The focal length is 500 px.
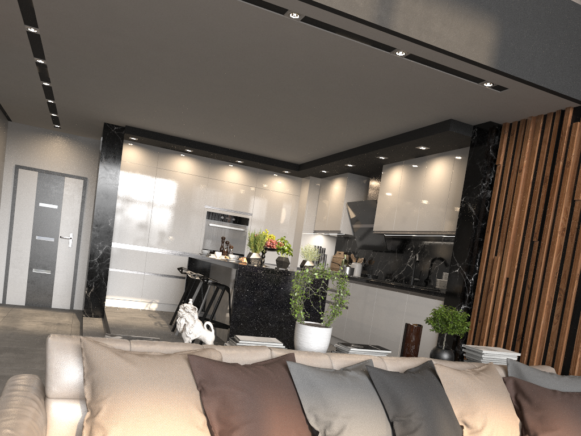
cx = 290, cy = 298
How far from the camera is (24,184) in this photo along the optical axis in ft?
23.9

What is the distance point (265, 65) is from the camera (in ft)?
12.1

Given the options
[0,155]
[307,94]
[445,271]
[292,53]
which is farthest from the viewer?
[0,155]

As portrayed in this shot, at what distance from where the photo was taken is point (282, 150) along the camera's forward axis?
6.48 metres

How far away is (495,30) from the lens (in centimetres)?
314

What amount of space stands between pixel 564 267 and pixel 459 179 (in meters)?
1.56

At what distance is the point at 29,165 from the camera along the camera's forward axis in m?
7.31

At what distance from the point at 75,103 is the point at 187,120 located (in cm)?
126

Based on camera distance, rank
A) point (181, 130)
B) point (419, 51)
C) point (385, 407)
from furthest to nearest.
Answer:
1. point (181, 130)
2. point (419, 51)
3. point (385, 407)

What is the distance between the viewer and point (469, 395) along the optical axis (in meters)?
2.50

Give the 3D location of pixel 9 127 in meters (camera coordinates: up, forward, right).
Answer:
(2.47, 7.16, -4.05)

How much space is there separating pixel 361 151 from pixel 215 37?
2.67 meters

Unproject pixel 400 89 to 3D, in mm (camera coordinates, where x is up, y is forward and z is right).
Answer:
(1589, 3779, 840)

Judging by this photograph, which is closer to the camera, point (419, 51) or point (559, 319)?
point (419, 51)

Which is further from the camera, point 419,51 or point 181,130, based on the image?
point 181,130

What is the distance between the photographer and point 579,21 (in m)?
3.40

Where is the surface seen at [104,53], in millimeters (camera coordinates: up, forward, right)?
(1927, 3904, -1465)

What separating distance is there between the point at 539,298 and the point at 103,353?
3183 mm

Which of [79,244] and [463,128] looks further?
[79,244]

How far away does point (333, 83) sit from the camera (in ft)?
12.6

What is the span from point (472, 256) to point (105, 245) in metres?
4.61

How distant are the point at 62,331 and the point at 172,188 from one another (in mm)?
2492

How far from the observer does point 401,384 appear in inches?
91.8
